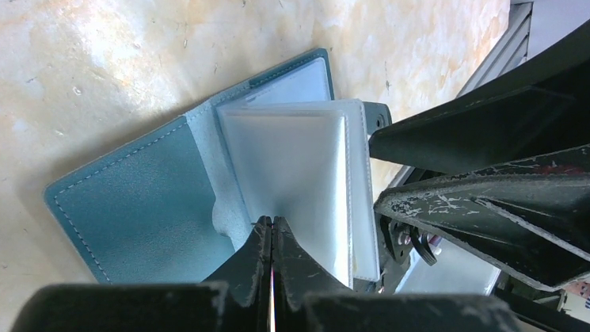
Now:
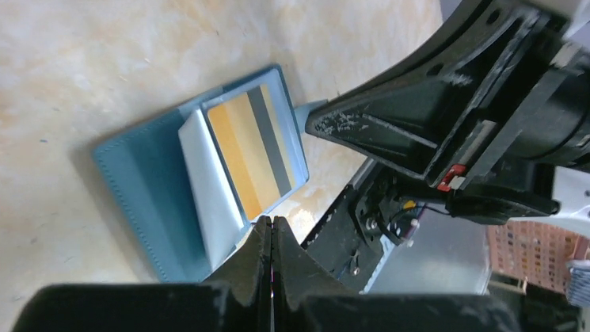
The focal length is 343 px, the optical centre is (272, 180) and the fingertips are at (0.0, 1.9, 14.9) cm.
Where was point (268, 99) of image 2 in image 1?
[307, 100]
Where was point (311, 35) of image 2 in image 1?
[365, 5]
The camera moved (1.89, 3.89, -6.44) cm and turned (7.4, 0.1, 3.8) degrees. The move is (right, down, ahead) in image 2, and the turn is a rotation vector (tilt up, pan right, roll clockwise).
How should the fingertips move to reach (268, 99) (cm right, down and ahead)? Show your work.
In image 1: (307, 100)
Lens distortion: small
Corrected for the turn = (307, 100) rotated by (-7.4, -0.1, -3.8) degrees = (302, 144)
Shift in y = 144 - 99 = 45 px
Pixels from centre = 144 - 180 = -36 px
Depth = (focal length * move down - pixels from centre * move ahead) / shift = (343 * 3.89 - (-36) * (-6.44)) / 45 = (1334.27 - 231.84) / 45 = 1102.43 / 45 = 24.5 cm
Right of the camera = (x - centre x) * depth / focal length = (268 - 272) * 24.5 / 343 = -0.3 cm
Down from the camera = (y - centre y) * depth / focal length = (99 - 180) * 24.5 / 343 = -5.8 cm
Offset = (right, down, depth) - fingertips = (-0.3, -5.8, 24.5) - (0.0, 1.9, 14.9) = (-0.3, -7.7, 9.6) cm
Between the fingers? no
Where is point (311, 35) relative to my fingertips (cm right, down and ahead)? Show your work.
In image 1: (365, 5)
Lens distortion: small
Corrected for the turn = (365, 5) rotated by (-7.4, -0.1, -3.8) degrees = (350, 52)
Shift in x = 350 - 311 = 39 px
Pixels from centre = 350 - 272 = 78 px
Depth = (focal length * move right - pixels from centre * move ahead) / shift = (343 * 1.89 - 78 * (-6.44)) / 39 = (648.27 - (-502.32)) / 39 = 1150.59 / 39 = 29.5 cm
Right of the camera = (x - centre x) * depth / focal length = (311 - 272) * 29.5 / 343 = 3.4 cm
Down from the camera = (y - centre y) * depth / focal length = (35 - 180) * 29.5 / 343 = -12.5 cm
Offset = (right, down, depth) - fingertips = (3.4, -12.5, 29.5) - (0.0, 1.9, 14.9) = (3.4, -14.4, 14.6) cm
Between the fingers? no
